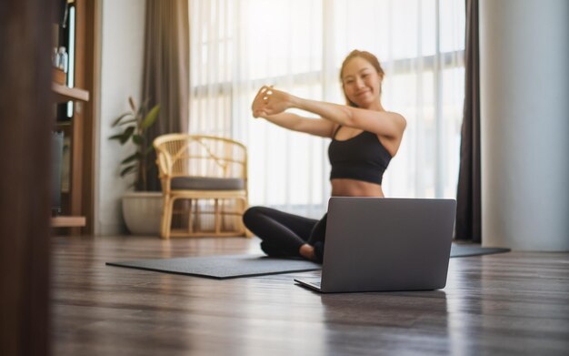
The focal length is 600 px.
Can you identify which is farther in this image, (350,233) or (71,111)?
(71,111)

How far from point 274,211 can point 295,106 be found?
36.5 inches

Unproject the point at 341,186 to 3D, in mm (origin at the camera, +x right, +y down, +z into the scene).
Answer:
(205, 30, 2162)

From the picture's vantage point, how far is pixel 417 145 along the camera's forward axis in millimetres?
4164

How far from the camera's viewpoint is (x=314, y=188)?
4621mm

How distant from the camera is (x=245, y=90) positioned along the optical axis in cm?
504

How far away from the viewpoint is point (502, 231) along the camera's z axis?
325cm

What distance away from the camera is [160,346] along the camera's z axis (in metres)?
0.81

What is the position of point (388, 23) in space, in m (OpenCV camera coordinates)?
(0.75, -1.12, 4.34)

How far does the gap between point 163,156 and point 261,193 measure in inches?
37.5

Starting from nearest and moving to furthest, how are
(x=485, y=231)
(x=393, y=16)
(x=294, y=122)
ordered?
(x=294, y=122), (x=485, y=231), (x=393, y=16)

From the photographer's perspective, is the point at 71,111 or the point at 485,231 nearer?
the point at 485,231

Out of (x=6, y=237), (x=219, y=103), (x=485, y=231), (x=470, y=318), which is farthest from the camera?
(x=219, y=103)

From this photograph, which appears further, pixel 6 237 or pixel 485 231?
pixel 485 231

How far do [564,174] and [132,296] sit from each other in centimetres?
255

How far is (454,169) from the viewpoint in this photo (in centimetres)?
408

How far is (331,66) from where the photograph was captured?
15.1 feet

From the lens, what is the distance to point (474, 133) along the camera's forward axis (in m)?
3.87

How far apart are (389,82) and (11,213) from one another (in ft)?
13.4

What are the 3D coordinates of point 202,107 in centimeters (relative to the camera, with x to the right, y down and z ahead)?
(-73, -62, 529)

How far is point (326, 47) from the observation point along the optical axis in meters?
4.61

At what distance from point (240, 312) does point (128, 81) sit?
4.45 metres

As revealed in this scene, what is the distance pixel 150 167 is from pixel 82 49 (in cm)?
112
